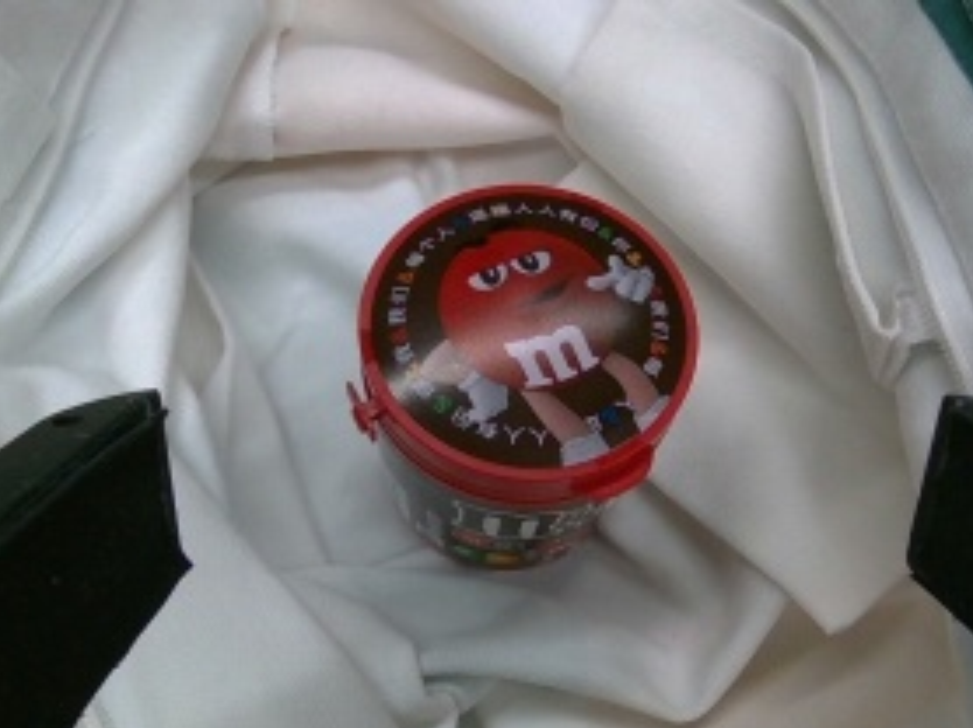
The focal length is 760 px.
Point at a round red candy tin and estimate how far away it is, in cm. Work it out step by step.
Position in the image: (530, 320)
Edge pixels: (392, 241), (634, 484)
Span in pixels = sqrt((634 - 392)^2 + (484 - 241)^2) = 343 px
True span: about 6.6 cm
Distance from the camera = focal length * true span / span in pixels = 760 * 6.6 / 343 = 14.6 cm
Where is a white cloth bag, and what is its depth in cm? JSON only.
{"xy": [162, 159], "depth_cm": 19.1}
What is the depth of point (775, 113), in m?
0.208
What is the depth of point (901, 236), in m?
0.163
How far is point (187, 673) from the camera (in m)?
0.143
